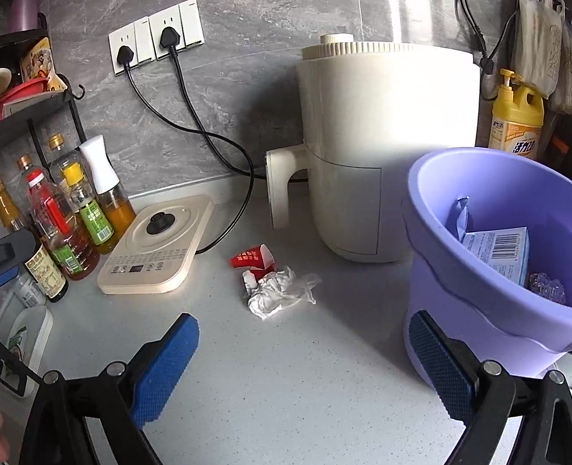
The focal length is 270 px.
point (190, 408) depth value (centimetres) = 20.6
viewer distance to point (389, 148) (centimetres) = 22.5
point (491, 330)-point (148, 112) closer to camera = point (491, 330)
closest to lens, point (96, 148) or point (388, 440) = point (388, 440)
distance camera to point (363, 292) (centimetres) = 29.1
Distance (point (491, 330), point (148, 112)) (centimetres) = 53.8
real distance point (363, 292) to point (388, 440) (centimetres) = 16.9
